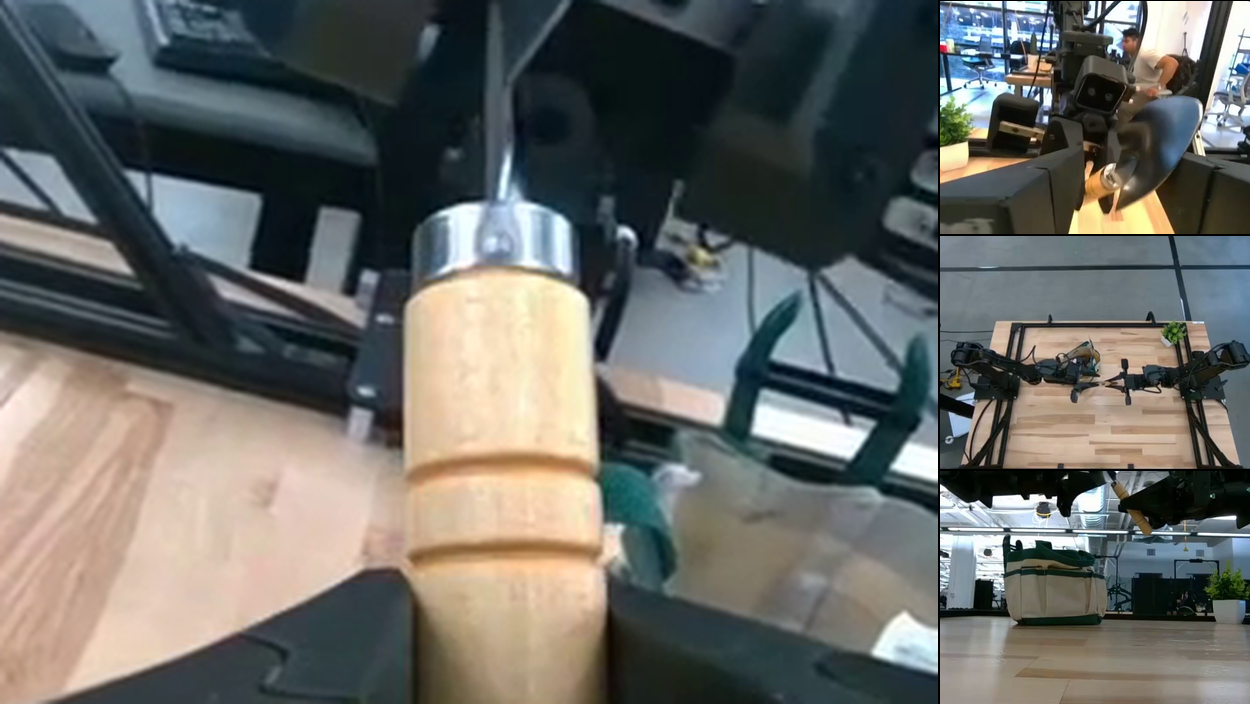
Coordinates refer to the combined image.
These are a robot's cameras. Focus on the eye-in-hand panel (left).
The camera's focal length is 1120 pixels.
What's the z-distance of the wooden handle located at (508, 501) from the camera?
[A] 15.4 cm
[B] 9.5 cm
=> [B]
Out of the spot at (828, 167) and the spot at (388, 281), which is closer in?
[A] the spot at (828, 167)
[B] the spot at (388, 281)
=> [A]
In this image, which is closer: the spot at (57, 119) or the spot at (157, 167)?
[A] the spot at (157, 167)
[B] the spot at (57, 119)
=> [B]
